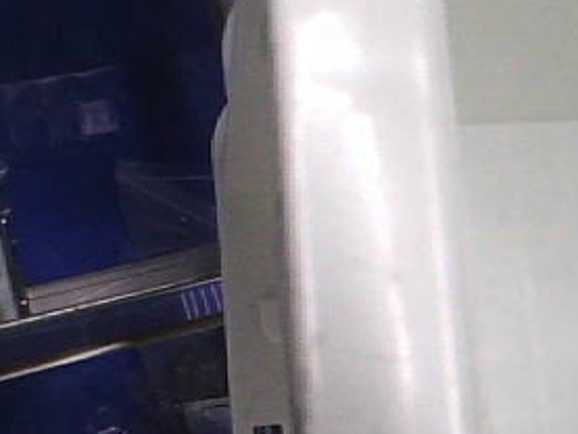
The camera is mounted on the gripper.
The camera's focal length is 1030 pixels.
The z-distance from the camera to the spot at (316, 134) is 10 centimetres.
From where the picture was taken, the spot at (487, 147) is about 32 centimetres away.
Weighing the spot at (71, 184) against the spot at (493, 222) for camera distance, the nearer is the spot at (493, 222).
